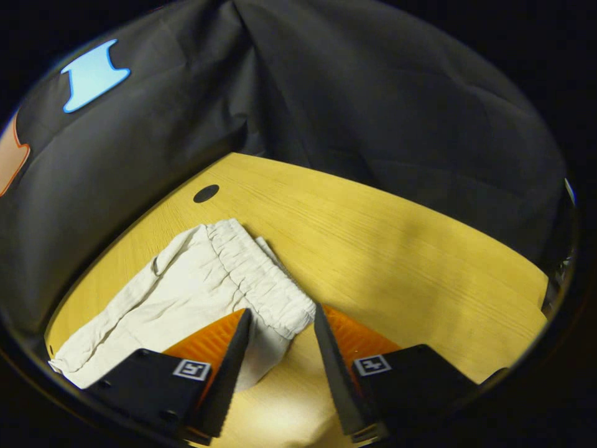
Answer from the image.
The depth of pixel (168, 207) is 343 millimeters.
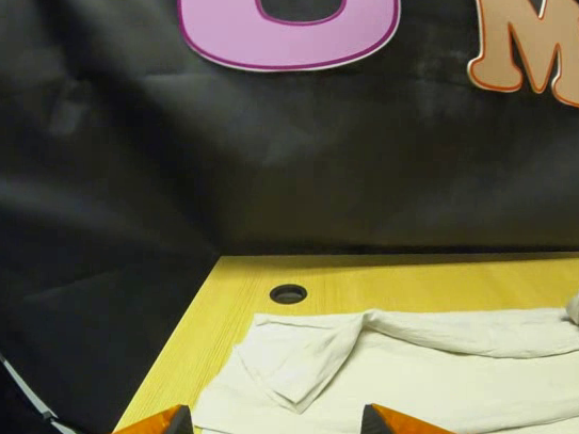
The depth of pixel (245, 115) is 425 millimeters.
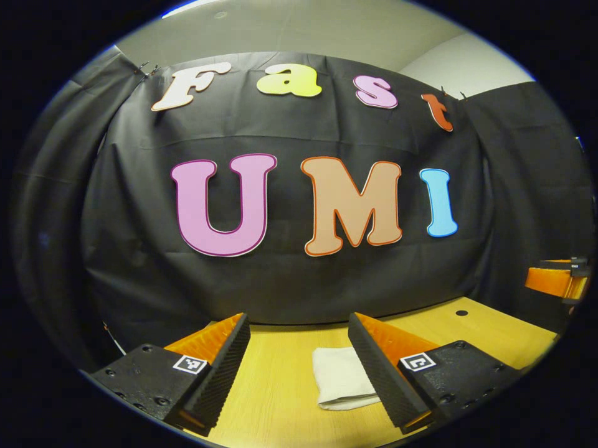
The depth of pixel (428, 296) is 594 millimeters.
